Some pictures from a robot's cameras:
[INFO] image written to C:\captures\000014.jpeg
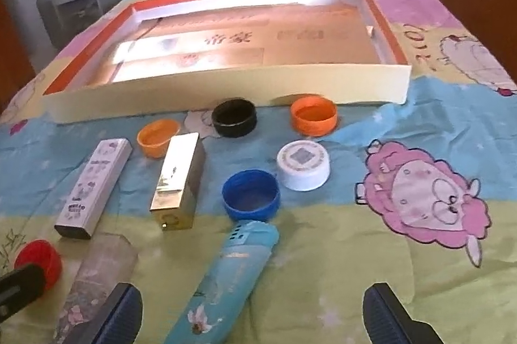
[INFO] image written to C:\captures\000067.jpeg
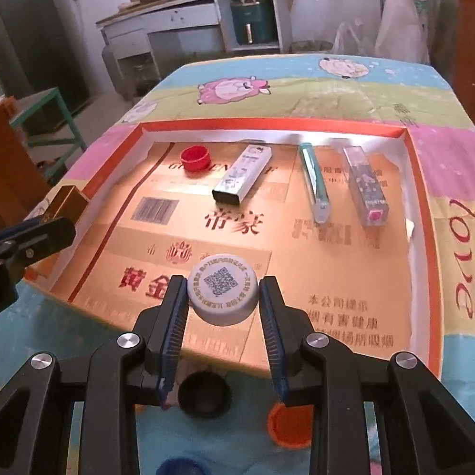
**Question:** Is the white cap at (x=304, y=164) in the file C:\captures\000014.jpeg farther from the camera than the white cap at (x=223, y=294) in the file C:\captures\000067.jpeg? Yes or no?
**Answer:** Yes.

